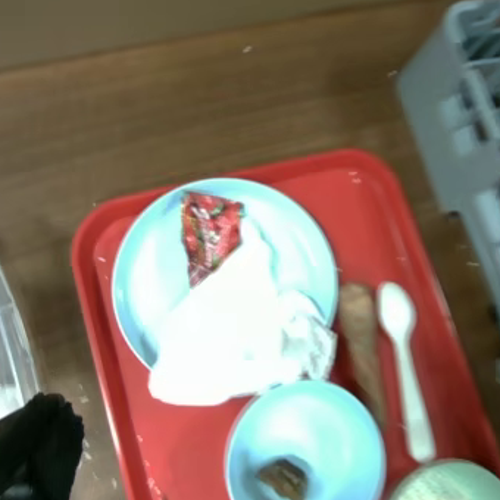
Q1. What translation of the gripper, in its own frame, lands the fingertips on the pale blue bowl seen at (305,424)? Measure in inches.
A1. Left by 0.1 in; down by 8.9 in; forward by 8.5 in.

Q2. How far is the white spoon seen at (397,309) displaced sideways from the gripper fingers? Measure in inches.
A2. Right by 3.2 in.

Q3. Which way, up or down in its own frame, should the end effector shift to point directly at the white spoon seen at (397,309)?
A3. Down.

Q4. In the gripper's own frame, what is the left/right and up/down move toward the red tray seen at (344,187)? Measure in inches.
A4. Right by 1.4 in; down by 3.0 in.

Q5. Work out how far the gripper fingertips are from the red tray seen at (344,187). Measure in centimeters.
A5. ~37.7 cm.

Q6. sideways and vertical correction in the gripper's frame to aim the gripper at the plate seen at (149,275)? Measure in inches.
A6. Left by 5.2 in; down by 4.7 in.

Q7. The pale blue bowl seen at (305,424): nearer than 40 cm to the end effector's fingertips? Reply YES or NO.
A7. YES.

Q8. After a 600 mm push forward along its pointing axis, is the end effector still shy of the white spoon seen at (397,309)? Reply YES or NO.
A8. NO.

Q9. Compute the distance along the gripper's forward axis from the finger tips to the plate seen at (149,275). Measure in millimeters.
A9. ~272 mm.

